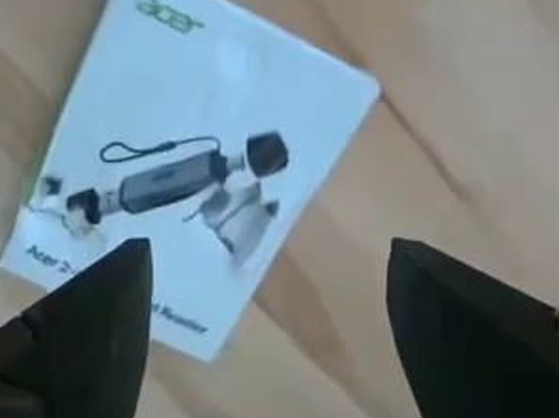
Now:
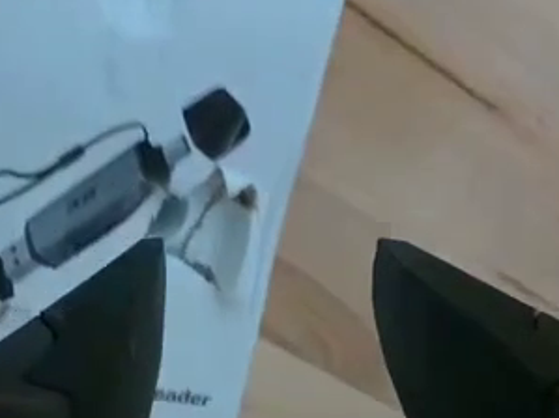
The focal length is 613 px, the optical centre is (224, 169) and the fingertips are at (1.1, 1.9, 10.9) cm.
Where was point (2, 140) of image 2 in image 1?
[126, 122]
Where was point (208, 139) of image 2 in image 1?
[258, 162]
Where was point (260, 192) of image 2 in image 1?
[281, 206]
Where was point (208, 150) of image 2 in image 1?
[256, 169]
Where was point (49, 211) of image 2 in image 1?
[140, 177]
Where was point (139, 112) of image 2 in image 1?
[218, 132]
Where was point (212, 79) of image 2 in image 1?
[272, 125]
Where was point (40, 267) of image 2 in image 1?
[122, 211]
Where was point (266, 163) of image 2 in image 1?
[291, 189]
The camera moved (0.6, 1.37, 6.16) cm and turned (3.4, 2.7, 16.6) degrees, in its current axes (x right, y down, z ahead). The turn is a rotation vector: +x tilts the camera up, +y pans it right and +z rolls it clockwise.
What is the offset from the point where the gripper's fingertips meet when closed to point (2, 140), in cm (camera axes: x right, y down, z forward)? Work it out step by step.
Same point in image 1: (126, 122)
Lens distortion: small
With the camera's turn undone = (126, 122) rotated by (-3.4, -2.7, -16.6) degrees = (92, 192)
Parallax in x = 92 − 2 = 90 px
Pixels from centre = 92 − 224 = -132 px
Depth = (focal length × move right − pixels from centre × move ahead) / parallax = (613 × 0.6 − (-132) × 6.16) / 90 = (367.8 − (-813.12)) / 90 = 1180.92 / 90 = 13.1 cm
Right of the camera = (x − centre x) × depth / focal length = (2 − 224) × 13.1 / 613 = -4.7 cm
Down from the camera = (y − centre y) × depth / focal length = (140 − 169) × 13.1 / 613 = -0.6 cm
From the fingertips = (right, down, depth) − fingertips = (-4.7, -0.6, 13.1) − (1.1, 1.9, 10.9) = (-5.8, -2.5, 2.2) cm
Would closing now pinch that exact spot? no
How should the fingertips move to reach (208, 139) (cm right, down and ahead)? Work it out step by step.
Same point in image 1: (258, 162)
Lens distortion: small
With the camera's turn undone = (258, 162) rotated by (-3.4, -2.7, -16.6) degrees = (231, 193)
Parallax in y = 193 − 139 = 54 px
Pixels from centre = 193 − 169 = 24 px
Depth = (focal length × move down − pixels from centre × move ahead) / parallax = (613 × 1.37 − 24 × 6.16) / 54 = (839.81 − 147.84) / 54 = 691.97 / 54 = 12.8 cm
Right of the camera = (x − centre x) × depth / focal length = (208 − 224) × 12.8 / 613 = -0.3 cm
Down from the camera = (y − centre y) × depth / focal length = (139 − 169) × 12.8 / 613 = -0.6 cm
From the fingertips = (right, down, depth) − fingertips = (-0.3, -0.6, 12.8) − (1.1, 1.9, 10.9) = (-1.4, -2.5, 1.9) cm
Would closing now pinch that exact spot? no
